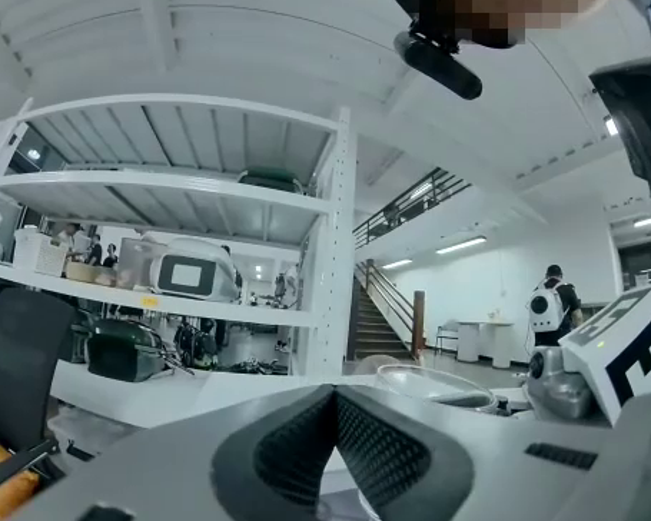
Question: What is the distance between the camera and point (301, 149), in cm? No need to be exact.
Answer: That's 108cm.

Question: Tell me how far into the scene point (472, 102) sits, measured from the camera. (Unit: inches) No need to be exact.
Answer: Approximately 57in.

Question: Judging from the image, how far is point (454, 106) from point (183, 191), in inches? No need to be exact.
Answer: approx 86in

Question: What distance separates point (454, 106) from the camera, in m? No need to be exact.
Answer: Roughly 1.56m from the viewpoint.

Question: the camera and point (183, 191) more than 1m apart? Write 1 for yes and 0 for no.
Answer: 0

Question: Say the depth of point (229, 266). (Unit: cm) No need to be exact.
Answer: The depth is 86cm.

